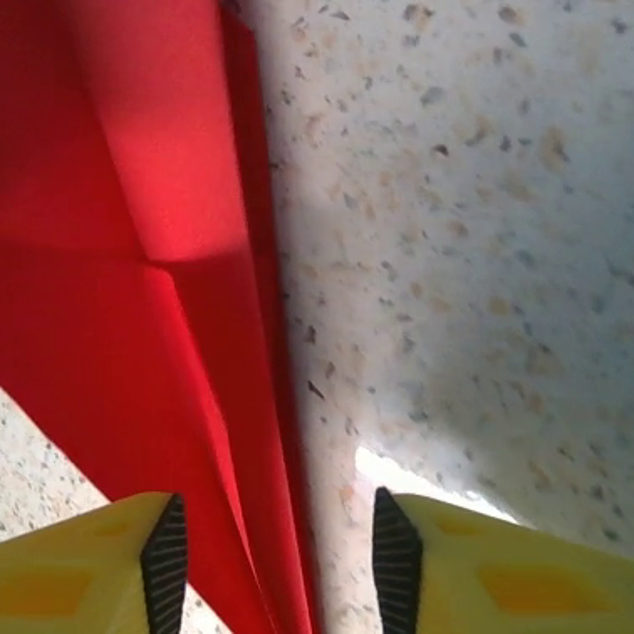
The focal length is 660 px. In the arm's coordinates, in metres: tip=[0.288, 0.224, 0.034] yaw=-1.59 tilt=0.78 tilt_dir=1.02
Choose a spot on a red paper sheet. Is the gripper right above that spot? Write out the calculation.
Red paper sheet: pixel (109, 287)
Spot straight below the gripper: (380, 470)
Offset right in the image ≈ -0.063 m
Offset up in the image ≈ 0.029 m
Image right, in the arm's axes = (cos(yaw), sin(yaw)) = (cos(-1.59), sin(-1.59)) = (-0.019, -1.000)
Image up, in the arm's axes = (-sin(yaw), cos(yaw)) = (1.000, -0.019)
Move = offset right · image right + offset up · image up = -0.063 · (-0.019, -1.000) + 0.029 · (1.000, -0.019) = (0.030, 0.062) m
New position = tip + move = (0.288, 0.224) + (0.030, 0.062) = (0.318, 0.286) m
Distance to move = √(0.030² + 0.062²) = 0.069 m
Lined up (within 0.02 m)? 0.069 ≥ 0.02, so no
